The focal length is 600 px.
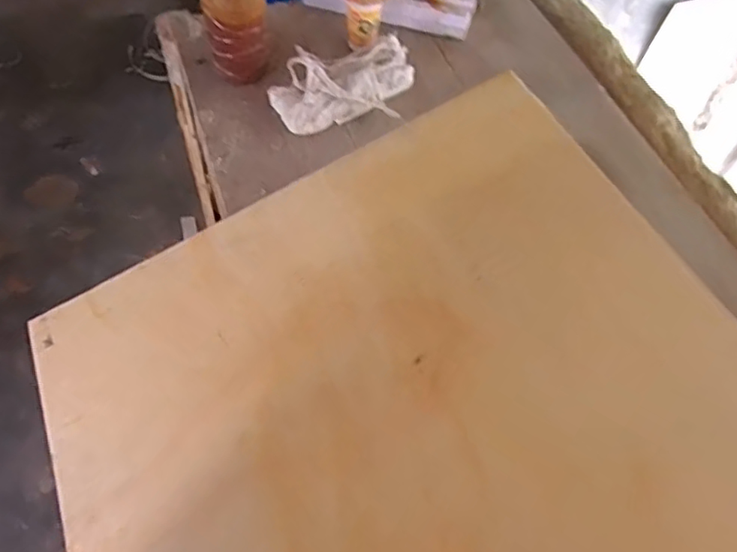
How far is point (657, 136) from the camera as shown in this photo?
1191 millimetres

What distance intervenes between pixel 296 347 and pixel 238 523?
179 mm

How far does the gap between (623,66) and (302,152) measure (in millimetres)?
820

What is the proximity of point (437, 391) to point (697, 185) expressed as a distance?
0.81m

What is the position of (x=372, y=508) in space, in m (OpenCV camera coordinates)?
(0.004, 0.221, 0.567)

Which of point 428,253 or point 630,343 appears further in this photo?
point 428,253

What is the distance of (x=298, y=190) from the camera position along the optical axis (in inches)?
27.98

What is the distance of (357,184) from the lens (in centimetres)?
68.6

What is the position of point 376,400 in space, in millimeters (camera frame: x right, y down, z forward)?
(8, 125, 600)

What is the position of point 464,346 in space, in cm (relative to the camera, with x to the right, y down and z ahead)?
(9.7, 7.1, 60.2)

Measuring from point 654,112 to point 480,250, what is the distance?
79.6 cm

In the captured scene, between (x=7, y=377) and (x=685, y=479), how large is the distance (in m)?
1.45

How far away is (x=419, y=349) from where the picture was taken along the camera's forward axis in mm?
609

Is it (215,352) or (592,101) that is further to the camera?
(592,101)

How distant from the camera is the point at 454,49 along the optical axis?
3.143ft

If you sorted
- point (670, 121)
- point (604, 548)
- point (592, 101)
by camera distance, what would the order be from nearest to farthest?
point (604, 548) < point (592, 101) < point (670, 121)

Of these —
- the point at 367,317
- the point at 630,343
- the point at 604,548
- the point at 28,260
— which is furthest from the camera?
the point at 28,260

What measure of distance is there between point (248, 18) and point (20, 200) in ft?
4.22

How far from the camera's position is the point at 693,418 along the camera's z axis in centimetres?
52.6

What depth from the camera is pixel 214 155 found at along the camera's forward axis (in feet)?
2.64

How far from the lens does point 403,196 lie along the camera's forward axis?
2.179 feet

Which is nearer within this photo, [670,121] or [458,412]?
[458,412]

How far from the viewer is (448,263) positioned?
0.63 meters
